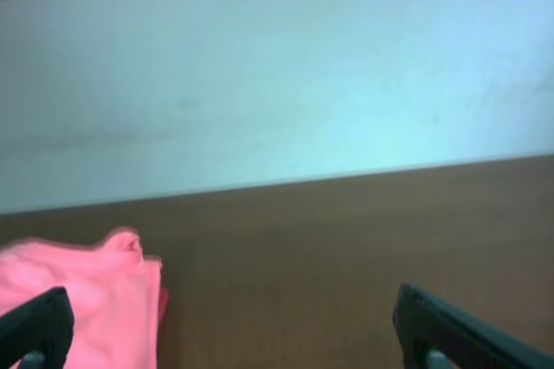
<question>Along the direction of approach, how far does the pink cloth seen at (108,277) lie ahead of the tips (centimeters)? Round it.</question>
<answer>Approximately 18 cm.</answer>
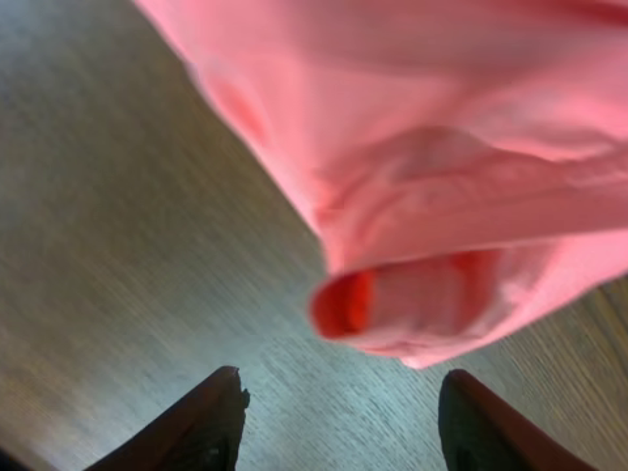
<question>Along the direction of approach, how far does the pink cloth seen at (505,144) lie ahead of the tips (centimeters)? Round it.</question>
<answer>Approximately 7 cm.</answer>
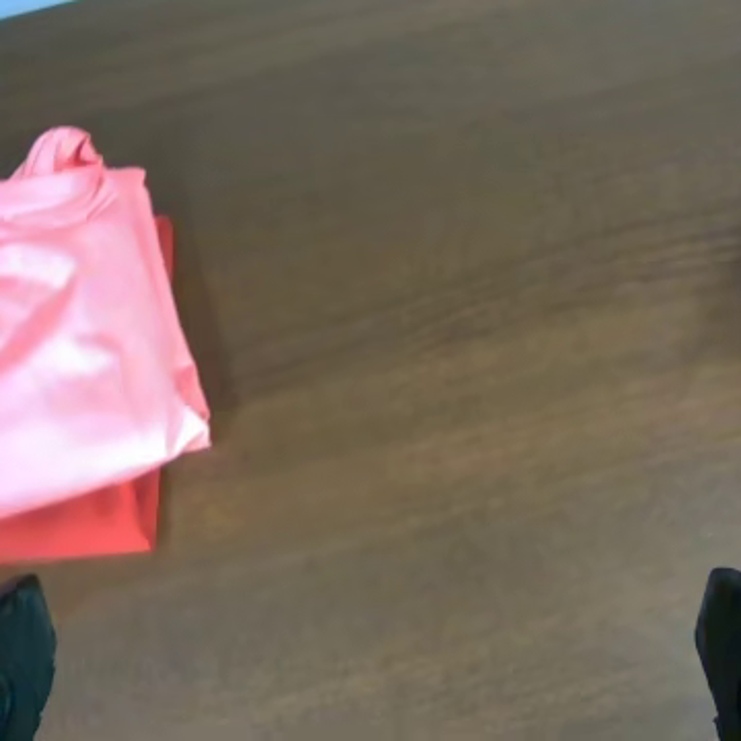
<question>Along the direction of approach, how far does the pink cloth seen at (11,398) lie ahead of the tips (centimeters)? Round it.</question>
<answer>Approximately 22 cm.</answer>
